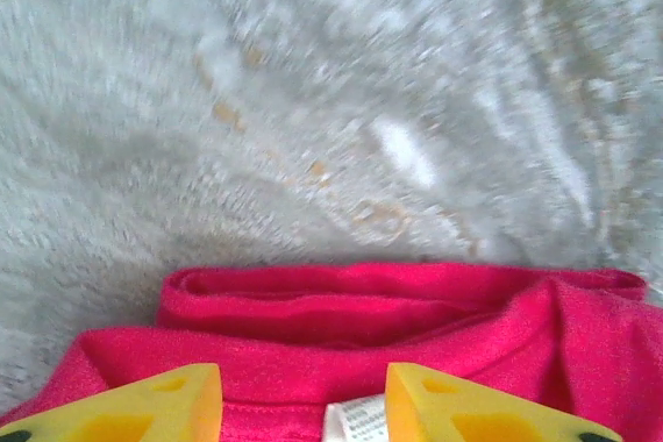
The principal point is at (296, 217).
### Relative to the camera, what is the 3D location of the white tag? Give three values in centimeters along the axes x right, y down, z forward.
(1.7, 6.0, 13.3)

